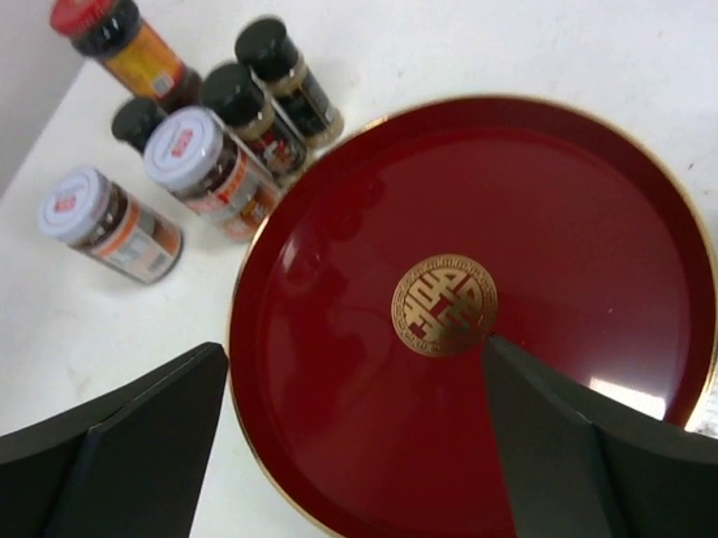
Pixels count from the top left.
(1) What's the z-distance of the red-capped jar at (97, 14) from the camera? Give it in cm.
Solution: Around 40.6 centimetres.
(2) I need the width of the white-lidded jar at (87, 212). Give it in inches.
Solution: Around 2.1 inches.
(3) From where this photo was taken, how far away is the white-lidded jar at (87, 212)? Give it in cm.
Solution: Around 36.8 centimetres.
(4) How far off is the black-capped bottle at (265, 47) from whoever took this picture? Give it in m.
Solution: Around 0.347 metres.
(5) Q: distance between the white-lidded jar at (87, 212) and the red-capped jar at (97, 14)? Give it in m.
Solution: Around 0.169 metres.
